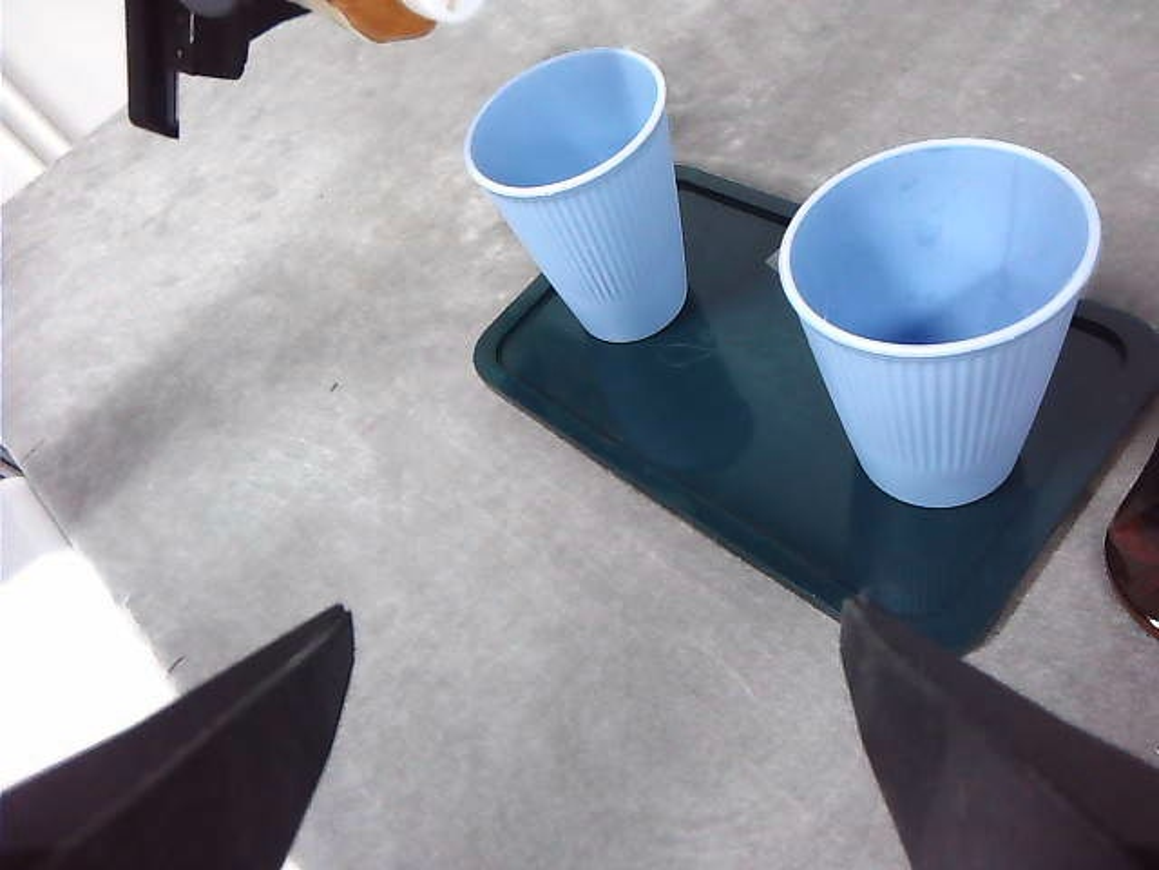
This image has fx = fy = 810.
Q: Could you check if the tray located at x=710, y=415 is to the left or right of the cup in this image?
A: left
Q: Is the cup over 20 cm across? Reply YES or NO.
A: NO
Q: Take the cup as the reference point: in the frame, is the tray located at x=710, y=415 up or down from it?
A: down
